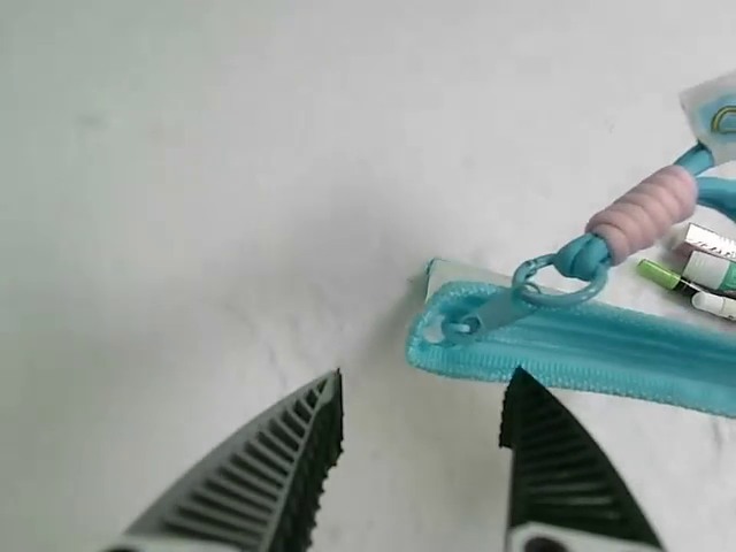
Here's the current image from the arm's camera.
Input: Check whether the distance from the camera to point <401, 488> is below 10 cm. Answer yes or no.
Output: No.
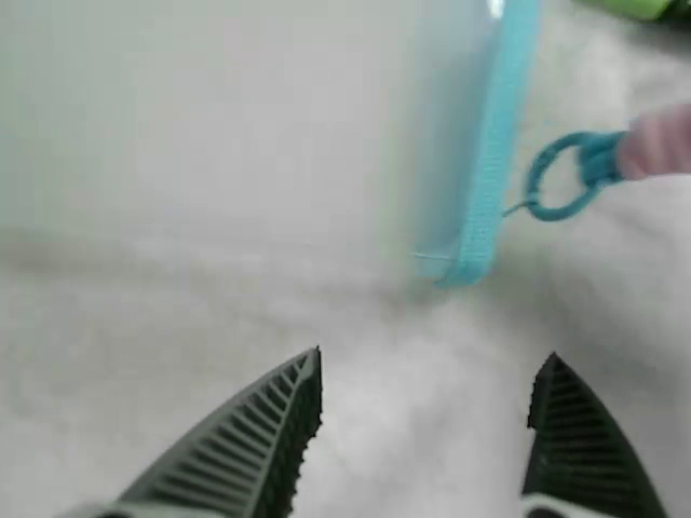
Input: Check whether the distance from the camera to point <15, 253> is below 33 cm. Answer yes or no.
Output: Yes.
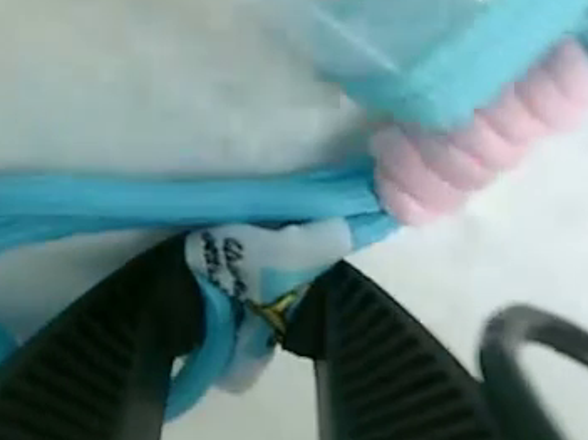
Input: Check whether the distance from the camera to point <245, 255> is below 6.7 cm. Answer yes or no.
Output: No.
